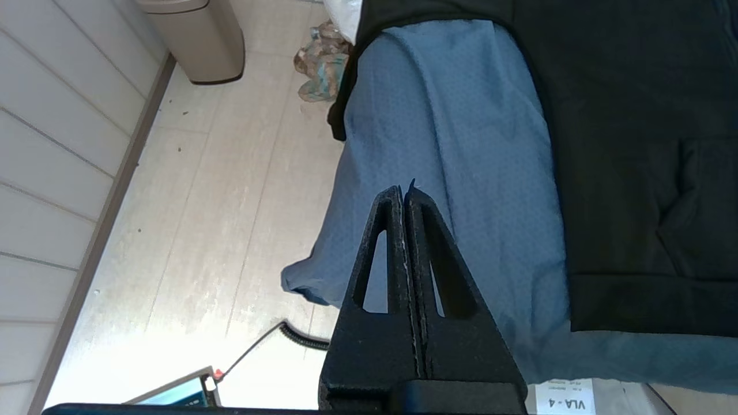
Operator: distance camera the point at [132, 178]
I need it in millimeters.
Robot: 1086 millimeters.
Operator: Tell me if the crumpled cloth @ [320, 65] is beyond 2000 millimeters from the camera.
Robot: No.
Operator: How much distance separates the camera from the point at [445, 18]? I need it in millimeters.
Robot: 479 millimeters.
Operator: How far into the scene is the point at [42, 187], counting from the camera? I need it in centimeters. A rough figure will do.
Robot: 85 centimeters.
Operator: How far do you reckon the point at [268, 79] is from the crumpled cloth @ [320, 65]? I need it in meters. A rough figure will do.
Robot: 0.18 meters.
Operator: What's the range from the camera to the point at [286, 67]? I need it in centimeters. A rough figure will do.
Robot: 121 centimeters.
